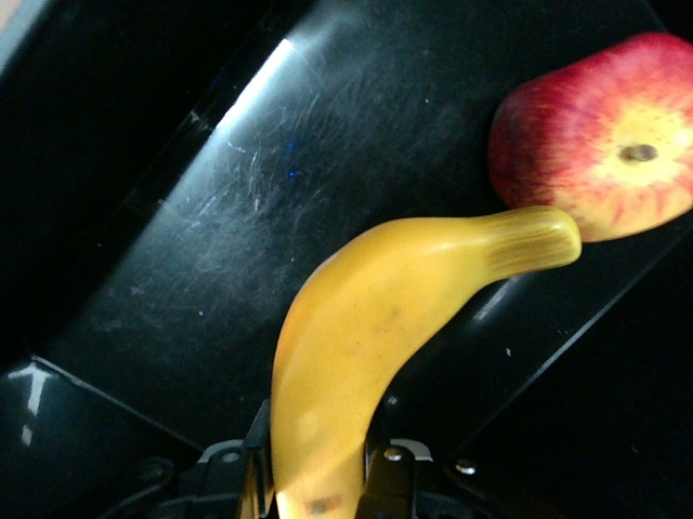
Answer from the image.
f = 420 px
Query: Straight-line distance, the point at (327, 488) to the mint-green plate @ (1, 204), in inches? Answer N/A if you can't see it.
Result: N/A
Query: At which pixel can you see the yellow banana, and how far away, in inches? Answer N/A if you can't see it.
Result: (368, 346), 4.5 inches
Query: Quick one: depth of the point at (513, 501), in inches?
Result: 3.7 inches
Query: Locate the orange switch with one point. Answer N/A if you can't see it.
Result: N/A
Query: Guess how far the point at (66, 329) is from the lens. I need it in inches.
Result: 7.7 inches
Query: camera to the apple distance pls
I need it in inches. Answer N/A if you can't see it.
Result: 5.0 inches
